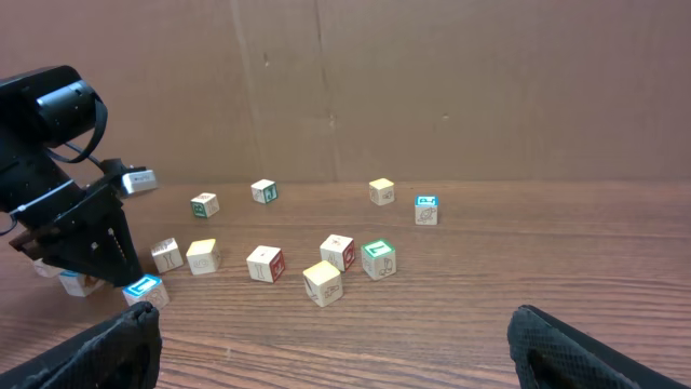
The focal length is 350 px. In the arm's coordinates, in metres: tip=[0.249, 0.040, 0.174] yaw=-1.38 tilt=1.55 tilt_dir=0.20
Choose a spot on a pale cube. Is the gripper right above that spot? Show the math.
Pale cube: pixel (378, 250)
Where the gripper would land: below the picture
Gap right in the picture ≈ 0.022 m
Gap up in the picture ≈ 0.253 m
Picture right, in the arm's axes = (cos(yaw), sin(yaw)) = (cos(-1.38), sin(-1.38)) = (0.190, -0.982)
Picture up, in the arm's axes = (-sin(yaw), cos(yaw)) = (0.982, 0.190)
Move = gap right · picture right + gap up · picture up = 0.022 · (0.190, -0.982) + 0.253 · (0.982, 0.190) = (0.253, 0.026) m
Target = tip + move = (0.249, 0.040) + (0.253, 0.026) = (0.502, 0.066) m
Length of the move = √(0.253² + 0.026²) = 0.254 m
Lined up (within 0.02 m)? 0.254 ≥ 0.02, so no
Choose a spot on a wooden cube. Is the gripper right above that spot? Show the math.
Wooden cube: pixel (322, 275)
Where the gripper would land: below the picture
Gap right in the picture ≈ -0.038 m
Gap up in the picture ≈ 0.219 m
Picture right, in the arm's axes = (cos(yaw), sin(yaw)) = (cos(-1.38), sin(-1.38)) = (0.190, -0.982)
Picture up, in the arm's axes = (-sin(yaw), cos(yaw)) = (0.982, 0.190)
Move = gap right · picture right + gap up · picture up = -0.038 · (0.190, -0.982) + 0.219 · (0.982, 0.190) = (0.208, 0.079) m
Target = tip + move = (0.249, 0.040) + (0.208, 0.079) = (0.457, 0.119) m
Length of the move = √(0.208² + 0.079²) = 0.222 m
Lined up (within 0.02 m)? 0.222 ≥ 0.02, so no
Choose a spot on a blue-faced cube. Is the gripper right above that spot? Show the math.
Blue-faced cube: pixel (425, 201)
Where the gripper would land: below the picture
Gap right in the picture ≈ 0.096 m
Gap up in the picture ≈ 0.357 m
Picture right, in the arm's axes = (cos(yaw), sin(yaw)) = (cos(-1.38), sin(-1.38)) = (0.190, -0.982)
Picture up, in the arm's axes = (-sin(yaw), cos(yaw)) = (0.982, 0.190)
Move = gap right · picture right + gap up · picture up = 0.096 · (0.190, -0.982) + 0.357 · (0.982, 0.190) = (0.369, -0.026) m
Target = tip + move = (0.249, 0.040) + (0.369, -0.026) = (0.618, 0.014) m
Length of the move = √(0.369² + (-0.026)²) = 0.370 m
Lined up (within 0.02 m)? 0.370 ≥ 0.02, so no
